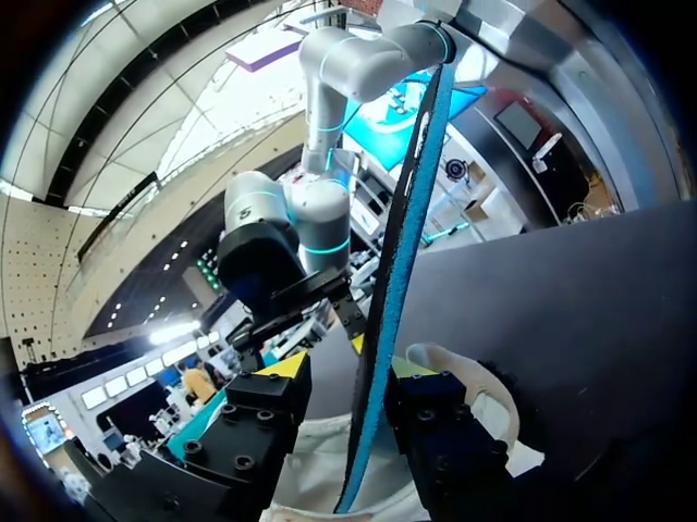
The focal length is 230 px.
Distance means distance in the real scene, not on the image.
<question>how far apart the spot at (245, 287) and the spot at (219, 177)</question>
<answer>19.6 feet</answer>
<question>what depth is the spot at (337, 158) at</question>
<answer>2.1 feet</answer>
<question>Give me the range from the camera to the spot at (292, 123).</question>
<answer>17.0 feet</answer>
<question>Checking: how far is the spot at (204, 348) from my camera right now?</question>
<answer>18.7 feet</answer>
<question>Give me the range from the camera to the spot at (219, 177).</question>
<answer>15.7 feet</answer>
<question>depth of the spot at (205, 233)</question>
<answer>18.5 feet</answer>
